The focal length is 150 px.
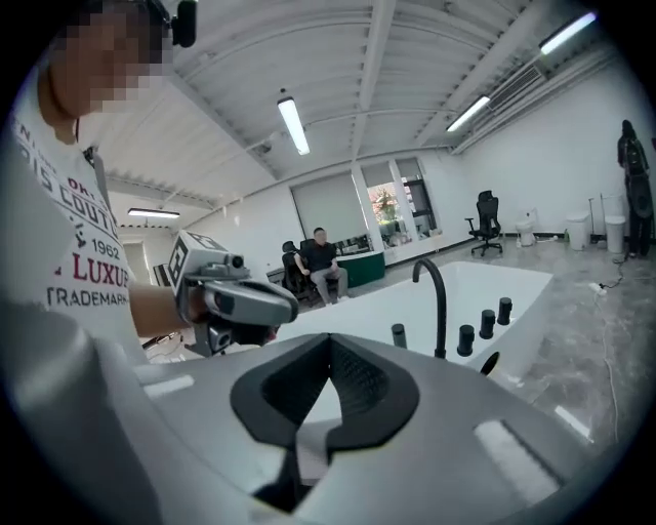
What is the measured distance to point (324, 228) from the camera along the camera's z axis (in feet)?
12.197

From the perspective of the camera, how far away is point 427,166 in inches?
127.41

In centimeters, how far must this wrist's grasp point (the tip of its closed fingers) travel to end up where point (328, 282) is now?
238.4

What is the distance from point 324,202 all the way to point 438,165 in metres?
3.185

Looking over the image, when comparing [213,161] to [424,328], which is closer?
[424,328]

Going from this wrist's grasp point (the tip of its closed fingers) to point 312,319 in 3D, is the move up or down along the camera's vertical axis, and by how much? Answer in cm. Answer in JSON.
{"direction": "down", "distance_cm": 37.6}

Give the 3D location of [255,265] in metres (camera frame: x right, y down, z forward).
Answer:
(-1.955, 0.171, 3.637)

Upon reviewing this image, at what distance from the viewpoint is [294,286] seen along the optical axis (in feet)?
8.171

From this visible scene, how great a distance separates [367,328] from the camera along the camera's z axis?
98.6 cm

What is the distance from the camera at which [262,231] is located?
140.57 inches

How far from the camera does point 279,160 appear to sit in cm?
273.5

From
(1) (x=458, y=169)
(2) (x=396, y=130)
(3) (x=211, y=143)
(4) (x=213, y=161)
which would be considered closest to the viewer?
(3) (x=211, y=143)

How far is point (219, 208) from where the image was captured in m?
3.410

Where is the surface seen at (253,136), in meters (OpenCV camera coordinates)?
(-1.218, -1.864, 1.835)

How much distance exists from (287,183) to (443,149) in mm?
4281

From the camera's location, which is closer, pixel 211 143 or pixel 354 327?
pixel 354 327

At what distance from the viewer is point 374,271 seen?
305.0cm

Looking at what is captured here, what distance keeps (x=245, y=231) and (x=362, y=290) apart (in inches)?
123.48

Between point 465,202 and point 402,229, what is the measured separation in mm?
2034

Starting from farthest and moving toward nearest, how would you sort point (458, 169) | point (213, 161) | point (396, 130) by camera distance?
point (458, 169) → point (396, 130) → point (213, 161)

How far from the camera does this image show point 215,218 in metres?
3.477

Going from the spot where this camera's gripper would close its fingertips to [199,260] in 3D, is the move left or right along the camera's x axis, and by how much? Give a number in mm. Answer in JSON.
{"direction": "left", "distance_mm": 150}

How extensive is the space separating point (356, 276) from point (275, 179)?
9.170 ft

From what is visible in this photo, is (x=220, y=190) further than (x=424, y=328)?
Yes

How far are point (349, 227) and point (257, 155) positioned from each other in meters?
2.484

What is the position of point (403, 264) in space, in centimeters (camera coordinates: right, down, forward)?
(170.1, 13.9, 352.6)

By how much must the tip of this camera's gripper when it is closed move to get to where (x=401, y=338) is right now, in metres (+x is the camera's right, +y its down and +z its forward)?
(0.147, 0.112, 0.172)
